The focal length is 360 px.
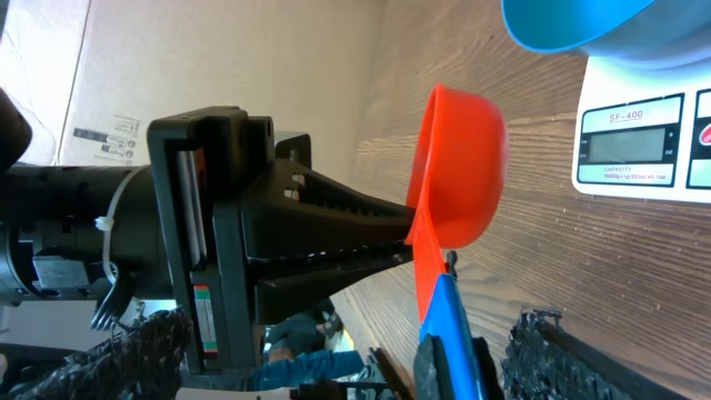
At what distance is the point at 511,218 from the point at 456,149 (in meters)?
0.28

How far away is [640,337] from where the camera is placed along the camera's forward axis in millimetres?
231

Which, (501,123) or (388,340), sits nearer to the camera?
(501,123)

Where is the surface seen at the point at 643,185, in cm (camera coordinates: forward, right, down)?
(23.1, 18.9, -0.9)

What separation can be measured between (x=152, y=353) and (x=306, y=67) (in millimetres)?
948

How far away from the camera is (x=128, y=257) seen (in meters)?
0.13

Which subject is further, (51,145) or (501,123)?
(51,145)

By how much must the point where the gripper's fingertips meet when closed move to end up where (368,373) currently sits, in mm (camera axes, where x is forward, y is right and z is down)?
(468, 25, 240)

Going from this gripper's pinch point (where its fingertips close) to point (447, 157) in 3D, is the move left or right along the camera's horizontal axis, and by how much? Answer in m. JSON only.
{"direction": "right", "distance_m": 0.031}

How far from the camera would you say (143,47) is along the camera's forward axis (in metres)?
0.89

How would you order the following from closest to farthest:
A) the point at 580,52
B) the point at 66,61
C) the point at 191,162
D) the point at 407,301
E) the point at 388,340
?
the point at 191,162 < the point at 580,52 < the point at 407,301 < the point at 388,340 < the point at 66,61

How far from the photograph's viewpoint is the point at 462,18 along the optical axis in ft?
1.77

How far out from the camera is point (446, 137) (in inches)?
4.67

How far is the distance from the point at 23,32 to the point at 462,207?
3.862 ft

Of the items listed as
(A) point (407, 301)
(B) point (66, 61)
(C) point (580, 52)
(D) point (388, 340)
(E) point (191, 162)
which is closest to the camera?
(E) point (191, 162)

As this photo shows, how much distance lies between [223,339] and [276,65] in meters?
0.90

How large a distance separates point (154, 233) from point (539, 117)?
1.148 feet

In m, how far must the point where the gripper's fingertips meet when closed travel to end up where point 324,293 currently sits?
0.04

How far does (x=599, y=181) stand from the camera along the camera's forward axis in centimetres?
26.1

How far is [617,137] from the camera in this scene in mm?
250

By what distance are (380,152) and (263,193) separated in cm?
66.9

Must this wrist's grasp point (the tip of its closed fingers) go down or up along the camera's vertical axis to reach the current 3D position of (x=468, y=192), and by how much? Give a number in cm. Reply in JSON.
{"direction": "up", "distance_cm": 3.7}

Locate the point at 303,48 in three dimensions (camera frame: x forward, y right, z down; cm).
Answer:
(93.6, -12.6, -39.0)

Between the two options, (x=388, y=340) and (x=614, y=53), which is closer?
(x=614, y=53)

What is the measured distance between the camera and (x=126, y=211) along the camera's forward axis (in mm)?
128

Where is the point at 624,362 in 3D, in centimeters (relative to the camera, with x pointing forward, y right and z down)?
(23.7, 18.1, 10.9)

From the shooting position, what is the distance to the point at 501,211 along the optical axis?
37.9cm
